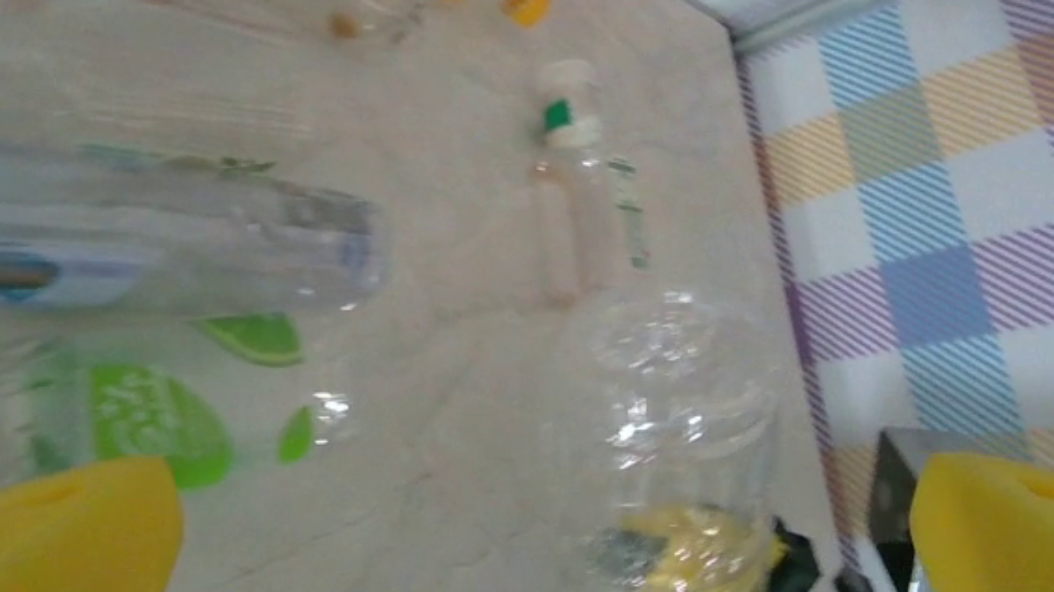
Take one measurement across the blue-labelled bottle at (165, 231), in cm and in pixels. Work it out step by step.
True size ≈ 5.4 cm
Opposite edges: (160, 306), (171, 159)
Size in the image = √((171 − 160)² + (306 − 159)²) = 147 px
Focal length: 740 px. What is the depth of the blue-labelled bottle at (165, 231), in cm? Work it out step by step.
Depth = focal length × true size ÷ size in the image = 740 × 5.4 ÷ 147 = 27.2 cm
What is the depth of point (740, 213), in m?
0.721
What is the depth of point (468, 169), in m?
0.446
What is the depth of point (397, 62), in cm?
42.7
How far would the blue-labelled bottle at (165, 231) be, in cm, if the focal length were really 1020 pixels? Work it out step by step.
Depth = focal length × true size ÷ size in the image = 1020 × 5.4 ÷ 147 = 37.5 cm
